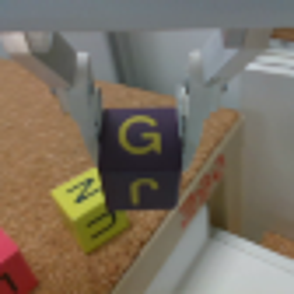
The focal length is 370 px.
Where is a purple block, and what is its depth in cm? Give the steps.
Location: (141, 166)
Edge pixels: (99, 159), (180, 159)
Span in pixels = 180 - 99 = 81 px
True span: about 4.1 cm
Depth = focal length * true span / span in pixels = 370 * 4.1 / 81 = 18.7 cm
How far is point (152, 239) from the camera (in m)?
0.255
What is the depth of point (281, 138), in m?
0.414
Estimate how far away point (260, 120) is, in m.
0.416
